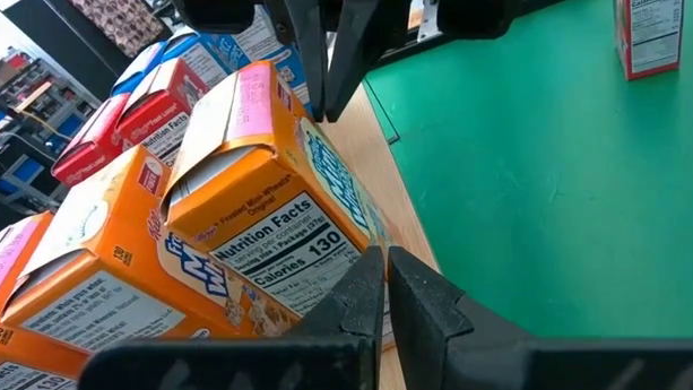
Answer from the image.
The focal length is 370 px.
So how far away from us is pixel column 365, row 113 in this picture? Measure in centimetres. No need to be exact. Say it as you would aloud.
thirty-two centimetres
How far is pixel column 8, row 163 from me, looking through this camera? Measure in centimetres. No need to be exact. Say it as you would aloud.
two hundred sixty-six centimetres
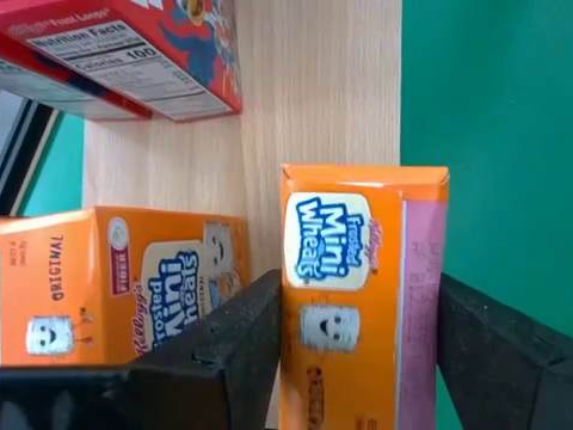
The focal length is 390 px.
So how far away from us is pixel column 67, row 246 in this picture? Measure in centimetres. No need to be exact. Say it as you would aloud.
eleven centimetres
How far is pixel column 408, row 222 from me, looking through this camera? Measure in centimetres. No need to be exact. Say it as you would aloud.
nine centimetres
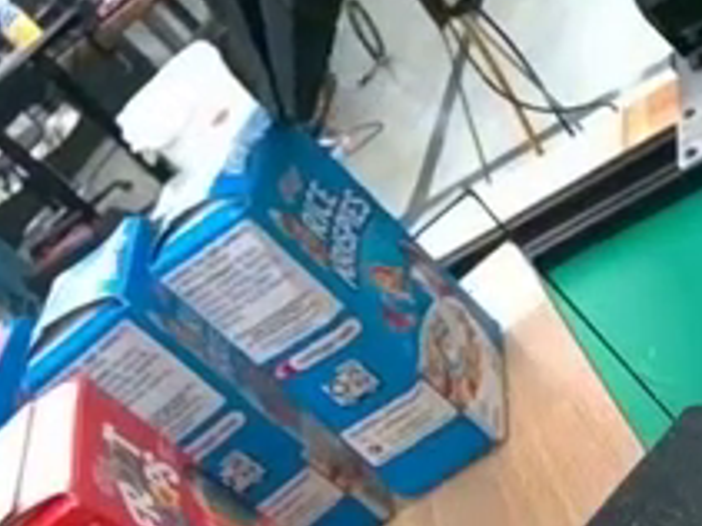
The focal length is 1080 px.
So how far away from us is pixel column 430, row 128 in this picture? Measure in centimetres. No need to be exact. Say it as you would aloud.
three hundred sixty-eight centimetres
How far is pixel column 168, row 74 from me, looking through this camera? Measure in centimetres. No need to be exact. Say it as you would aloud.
four hundred eighteen centimetres
